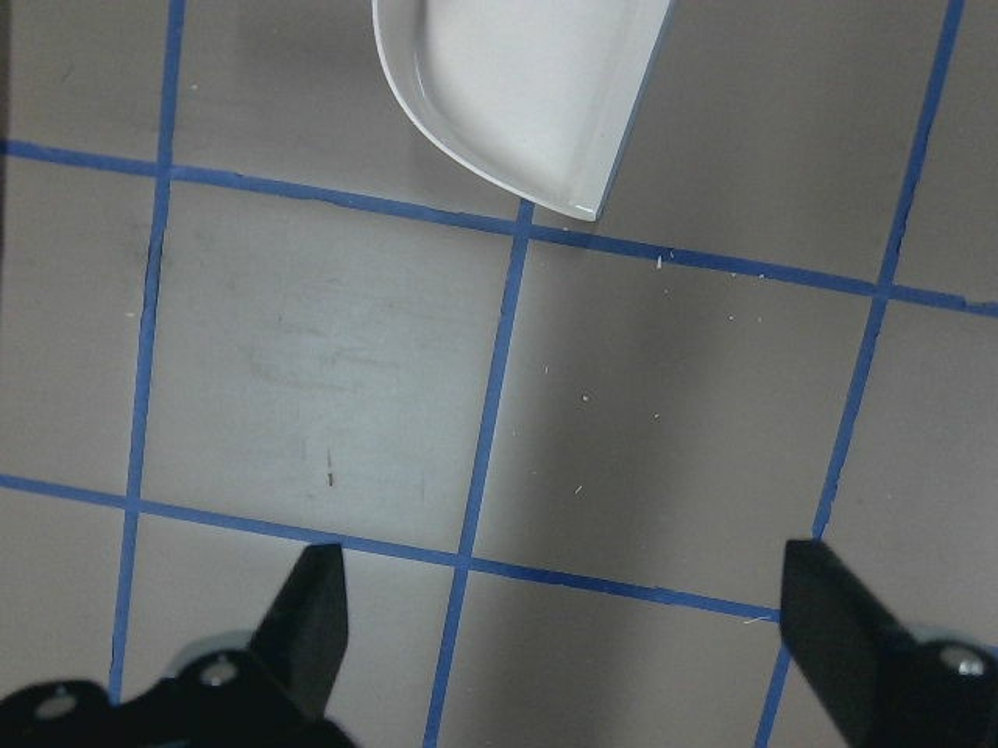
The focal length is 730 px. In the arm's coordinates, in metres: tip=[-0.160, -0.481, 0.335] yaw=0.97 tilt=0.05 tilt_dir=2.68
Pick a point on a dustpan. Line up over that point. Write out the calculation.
Dustpan: at (513, 84)
Spot straight below the gripper: (544, 352)
Offset right in the image ~ -0.016 m
Offset up in the image ~ 0.171 m
Image right, in the arm's axes = (cos(yaw), sin(yaw)) = (cos(0.97), sin(0.97)) = (0.565, 0.825)
Image up, in the arm's axes = (-sin(yaw), cos(yaw)) = (-0.825, 0.565)
Move = offset right * image right + offset up * image up = -0.016 * (0.565, 0.825) + 0.171 * (-0.825, 0.565) = (-0.150, 0.083) m
Goal = tip + move = (-0.160, -0.481) + (-0.150, 0.083) = (-0.310, -0.398) m
Length of the move = sqrt((-0.150)**2 + 0.083**2) = 0.171 m
Lined up before moving (within 0.02 m)? 0.171 >= 0.02, so no
